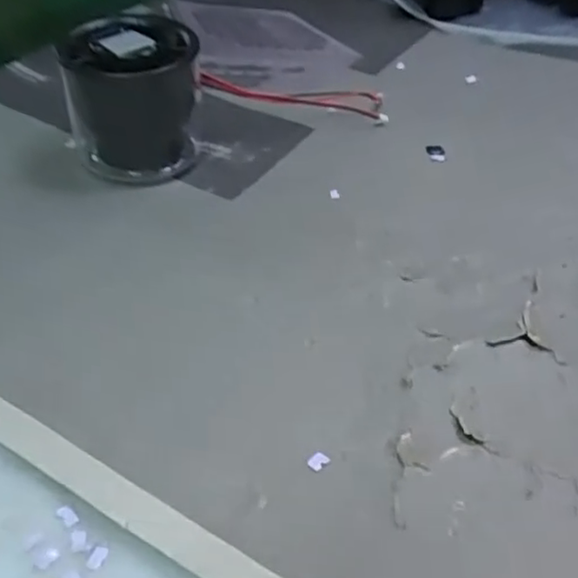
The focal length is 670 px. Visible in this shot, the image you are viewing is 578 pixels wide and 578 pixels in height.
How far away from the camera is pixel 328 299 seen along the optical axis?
9.50 inches

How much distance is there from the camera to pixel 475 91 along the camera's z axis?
0.365 m

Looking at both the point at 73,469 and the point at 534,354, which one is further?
the point at 534,354

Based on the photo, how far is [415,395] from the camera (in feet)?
0.684

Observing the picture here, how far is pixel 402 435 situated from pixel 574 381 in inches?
2.36

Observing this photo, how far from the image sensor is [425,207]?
11.23 inches

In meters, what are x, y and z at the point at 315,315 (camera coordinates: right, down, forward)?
(0.009, 0.009, 0.235)

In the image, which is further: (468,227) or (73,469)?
(468,227)

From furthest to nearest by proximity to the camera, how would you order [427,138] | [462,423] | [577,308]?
1. [427,138]
2. [577,308]
3. [462,423]

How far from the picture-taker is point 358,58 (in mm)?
384

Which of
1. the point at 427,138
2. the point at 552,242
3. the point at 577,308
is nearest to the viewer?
the point at 577,308

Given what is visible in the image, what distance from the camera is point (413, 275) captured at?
0.249 meters

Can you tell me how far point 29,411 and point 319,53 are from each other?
0.271 m

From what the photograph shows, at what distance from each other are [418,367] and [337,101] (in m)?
0.163

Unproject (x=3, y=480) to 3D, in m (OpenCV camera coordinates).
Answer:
(-0.079, 0.053, 0.185)

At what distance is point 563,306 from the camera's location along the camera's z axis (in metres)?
0.236

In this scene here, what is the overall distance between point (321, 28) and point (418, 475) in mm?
316

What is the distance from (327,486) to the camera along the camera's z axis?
0.612 feet

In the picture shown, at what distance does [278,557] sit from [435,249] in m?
0.140

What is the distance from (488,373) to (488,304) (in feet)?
0.101

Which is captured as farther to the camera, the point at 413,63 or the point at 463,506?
the point at 413,63

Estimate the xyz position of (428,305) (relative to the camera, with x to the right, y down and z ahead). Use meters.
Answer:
(0.049, 0.006, 0.236)

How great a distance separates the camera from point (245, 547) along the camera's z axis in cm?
17.1
